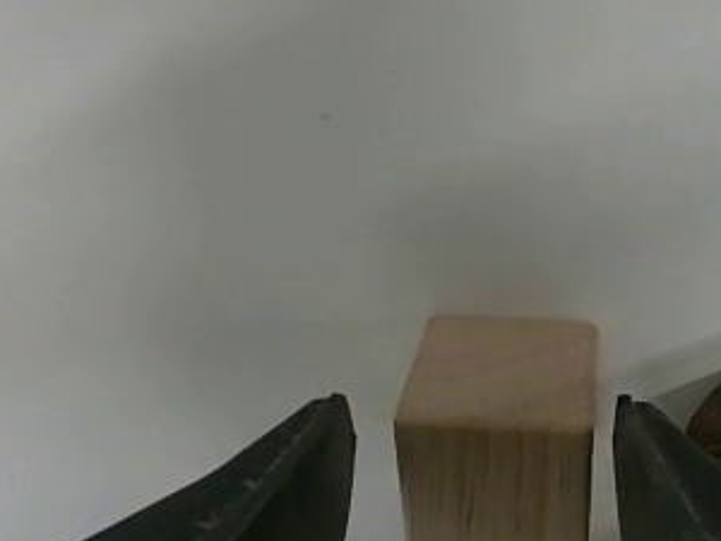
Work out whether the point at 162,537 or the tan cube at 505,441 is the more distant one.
The tan cube at 505,441, it's more distant.

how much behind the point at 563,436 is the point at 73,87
Roughly 2.6 centimetres farther from the camera.

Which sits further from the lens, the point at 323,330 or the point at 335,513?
Farther: the point at 323,330

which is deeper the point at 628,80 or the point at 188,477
The point at 188,477 is the more distant one.

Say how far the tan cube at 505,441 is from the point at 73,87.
My estimate is 8.8 centimetres.

